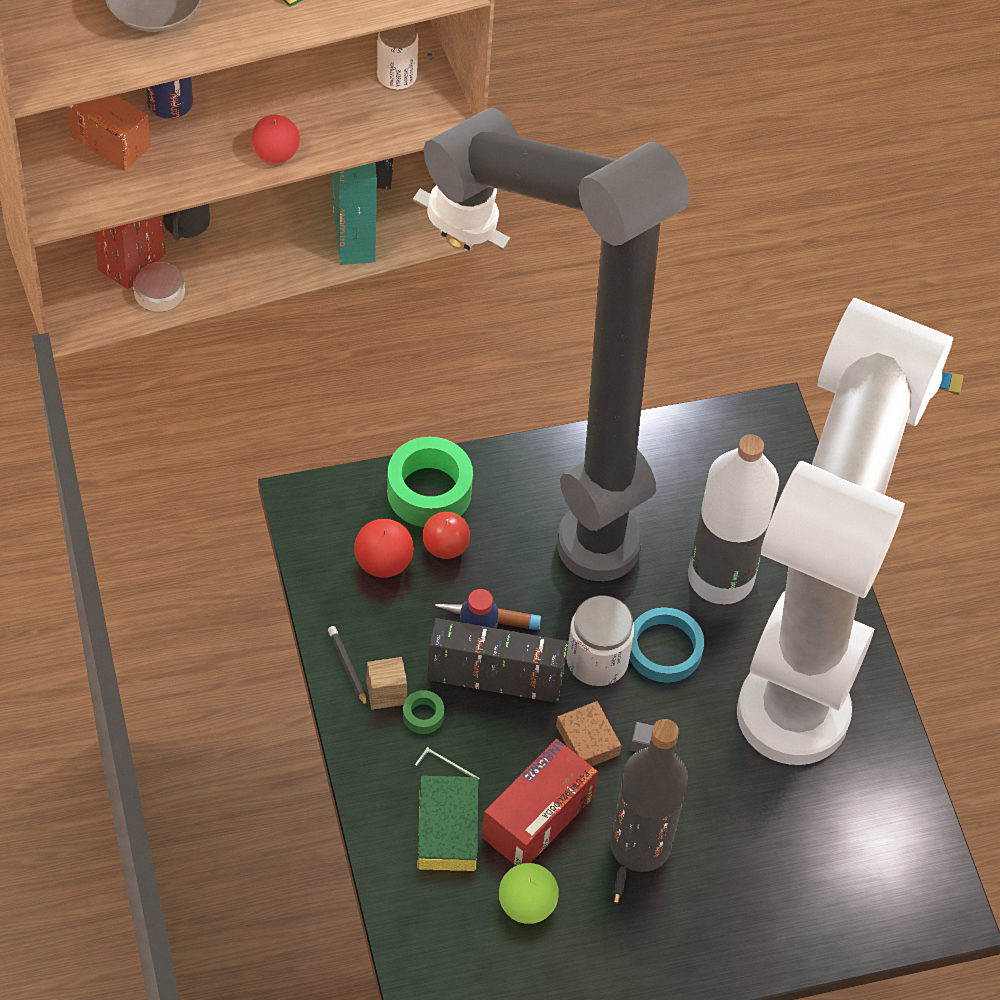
Between point [917, 681] and the box at [496, 660], the more distant from the lens is point [917, 681].
From the viewpoint, point [853, 141] is farther than the pencil at [347, 664] by approximately 139 cm.
Along the camera's viewing axis, point [451, 350] is 456 cm out.
Of point [562, 802] and point [990, 327], the shallower in depth is point [562, 802].
Point [490, 646] has a depth from the camera of 339 cm.
